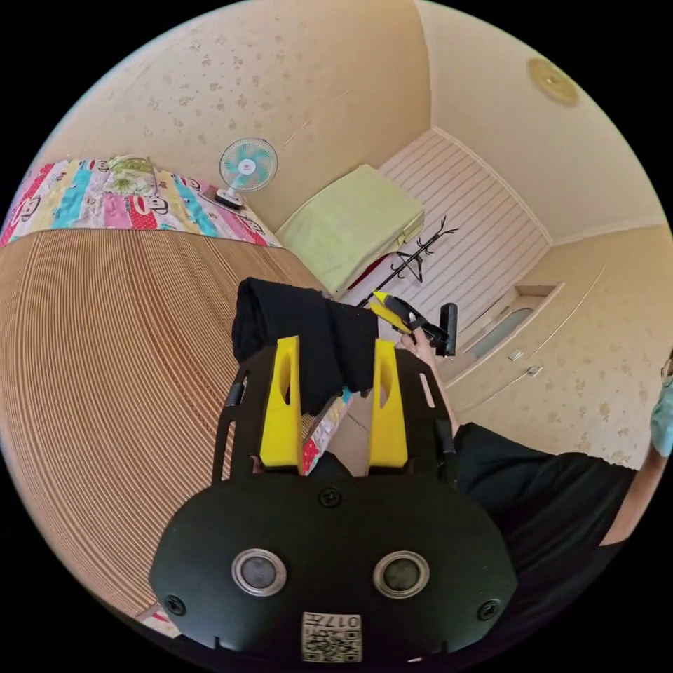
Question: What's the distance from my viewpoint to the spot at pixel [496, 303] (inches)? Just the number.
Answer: 73.2

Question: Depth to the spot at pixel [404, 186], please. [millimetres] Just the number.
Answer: 1763

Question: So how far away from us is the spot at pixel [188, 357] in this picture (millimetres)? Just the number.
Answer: 345

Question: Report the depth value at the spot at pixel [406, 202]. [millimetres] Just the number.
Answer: 1592

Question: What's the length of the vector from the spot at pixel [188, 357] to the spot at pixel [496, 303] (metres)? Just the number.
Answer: 2.678

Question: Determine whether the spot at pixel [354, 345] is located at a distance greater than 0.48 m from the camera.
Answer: yes

